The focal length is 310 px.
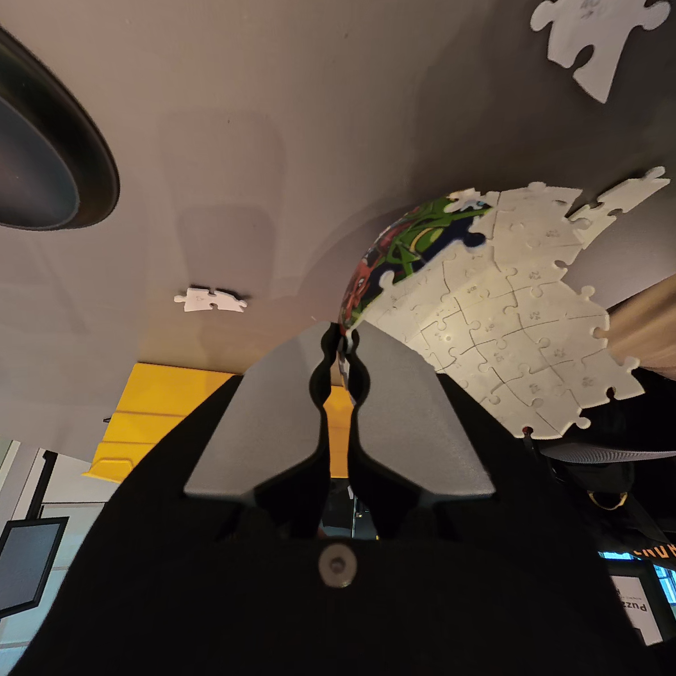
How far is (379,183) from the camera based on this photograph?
5.47 inches

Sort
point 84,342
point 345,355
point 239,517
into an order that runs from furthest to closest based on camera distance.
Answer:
1. point 84,342
2. point 345,355
3. point 239,517

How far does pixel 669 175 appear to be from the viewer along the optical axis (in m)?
0.135

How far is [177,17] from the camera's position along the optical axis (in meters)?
0.092

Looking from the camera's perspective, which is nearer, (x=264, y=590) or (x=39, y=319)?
(x=264, y=590)

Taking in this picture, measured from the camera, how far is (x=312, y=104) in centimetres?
11.2

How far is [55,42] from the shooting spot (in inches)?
3.81

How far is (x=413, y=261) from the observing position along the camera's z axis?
90 mm

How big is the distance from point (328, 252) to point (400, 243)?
3.25 inches

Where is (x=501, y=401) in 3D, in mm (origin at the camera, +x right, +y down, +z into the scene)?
(95, 37, 181)

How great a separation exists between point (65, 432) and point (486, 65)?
0.792m

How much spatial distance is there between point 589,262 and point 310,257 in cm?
16.2

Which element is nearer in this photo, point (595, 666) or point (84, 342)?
point (595, 666)

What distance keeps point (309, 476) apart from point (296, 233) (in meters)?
0.128

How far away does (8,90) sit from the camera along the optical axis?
3.90 inches

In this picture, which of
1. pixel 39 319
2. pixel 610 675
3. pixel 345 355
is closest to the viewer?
pixel 610 675

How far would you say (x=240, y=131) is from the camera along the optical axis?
120 mm

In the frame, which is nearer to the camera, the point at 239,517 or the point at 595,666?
the point at 595,666

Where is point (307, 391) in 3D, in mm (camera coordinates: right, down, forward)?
(-8, 15, 88)

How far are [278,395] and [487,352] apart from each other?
0.150 metres

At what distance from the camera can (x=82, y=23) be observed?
0.093 meters

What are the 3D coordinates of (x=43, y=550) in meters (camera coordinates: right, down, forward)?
(-1.174, 0.849, 1.238)
